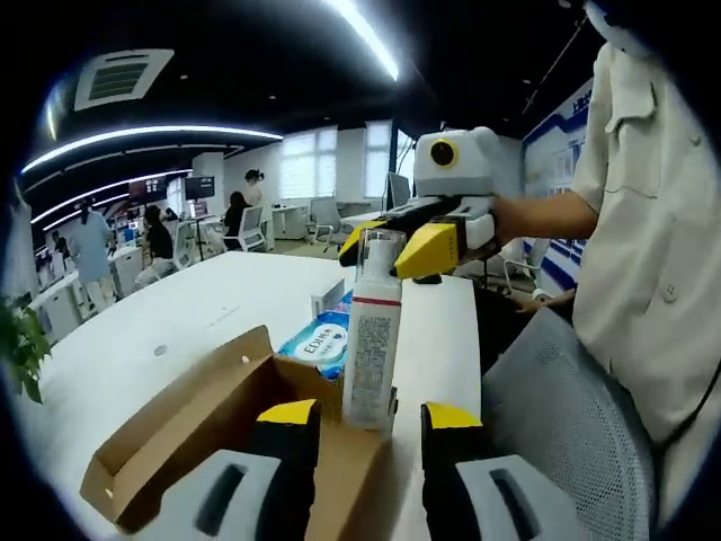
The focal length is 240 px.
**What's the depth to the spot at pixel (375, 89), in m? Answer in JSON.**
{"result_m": 2.581}

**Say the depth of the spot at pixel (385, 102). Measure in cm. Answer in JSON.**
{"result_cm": 300.2}

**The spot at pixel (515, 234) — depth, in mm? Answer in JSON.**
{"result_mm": 238}

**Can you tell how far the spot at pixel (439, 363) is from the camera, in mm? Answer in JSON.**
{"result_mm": 383}

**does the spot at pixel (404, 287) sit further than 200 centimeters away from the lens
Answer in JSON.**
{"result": false}

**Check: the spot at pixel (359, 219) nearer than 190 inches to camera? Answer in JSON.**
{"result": true}

